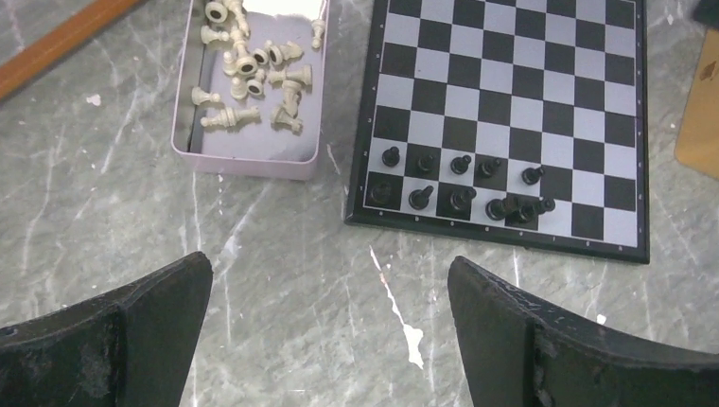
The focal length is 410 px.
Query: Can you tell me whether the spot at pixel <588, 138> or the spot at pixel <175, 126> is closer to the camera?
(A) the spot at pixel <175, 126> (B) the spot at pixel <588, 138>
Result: A
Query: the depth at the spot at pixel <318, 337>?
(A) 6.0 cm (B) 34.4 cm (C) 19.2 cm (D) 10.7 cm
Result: B
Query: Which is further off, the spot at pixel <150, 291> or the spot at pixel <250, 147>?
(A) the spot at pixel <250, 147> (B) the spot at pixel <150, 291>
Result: A
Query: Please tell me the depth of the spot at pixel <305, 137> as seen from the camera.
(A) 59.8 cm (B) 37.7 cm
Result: B
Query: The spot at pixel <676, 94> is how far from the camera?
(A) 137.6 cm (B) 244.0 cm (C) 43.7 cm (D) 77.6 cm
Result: C
